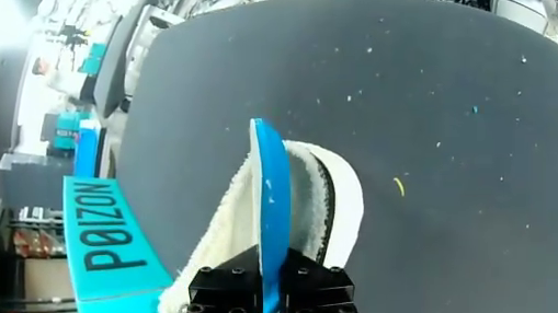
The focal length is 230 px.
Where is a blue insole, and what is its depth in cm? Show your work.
Position in the image: (271, 209)
Endpoints: (258, 222), (291, 220)
Apparent size = √((291 − 258)² + (222 − 220)²) = 33 px
Physical size ≈ 1.4 cm
Depth = focal length × physical size ÷ apparent size = 230 × 1.4 ÷ 33 = 9.8 cm
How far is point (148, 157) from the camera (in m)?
0.38
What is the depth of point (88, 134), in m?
1.02
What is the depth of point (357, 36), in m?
0.15
